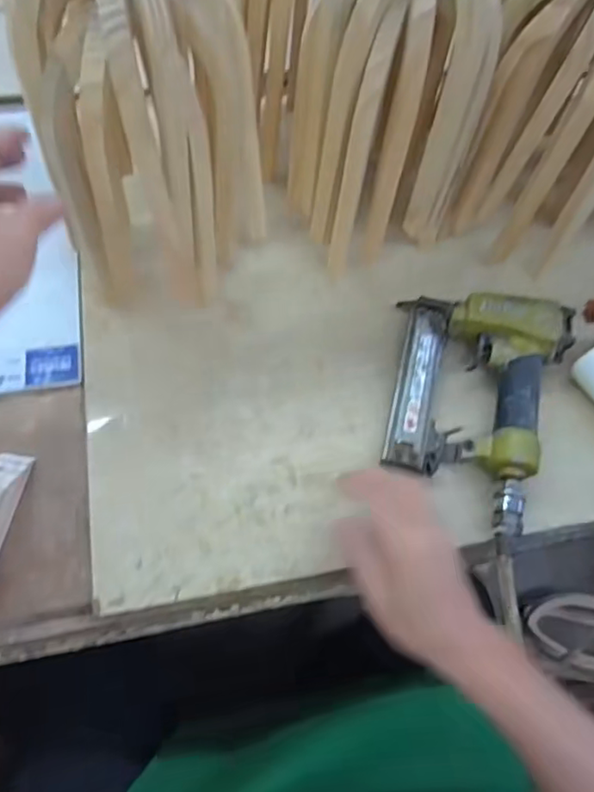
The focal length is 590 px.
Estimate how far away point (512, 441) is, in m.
0.48
